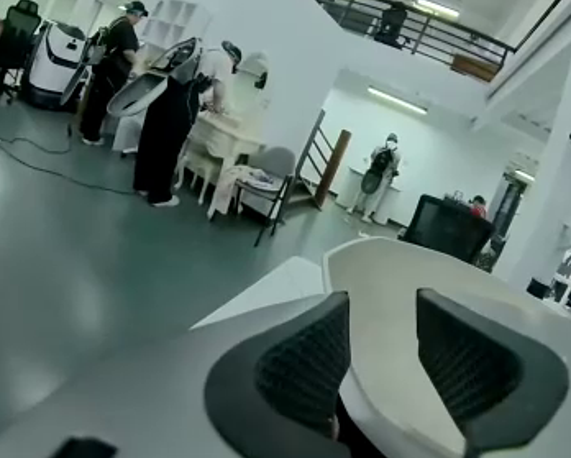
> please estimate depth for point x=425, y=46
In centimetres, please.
Looks like 258.3 centimetres.
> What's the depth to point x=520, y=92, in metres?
The camera is 1.538 metres from point x=520, y=92.
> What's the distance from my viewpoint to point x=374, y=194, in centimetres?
Its depth is about 361.6 centimetres.
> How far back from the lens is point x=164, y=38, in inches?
About 97.9 inches.
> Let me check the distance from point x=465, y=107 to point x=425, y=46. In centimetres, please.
Looks like 113.8 centimetres.
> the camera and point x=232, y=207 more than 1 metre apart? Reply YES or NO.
YES
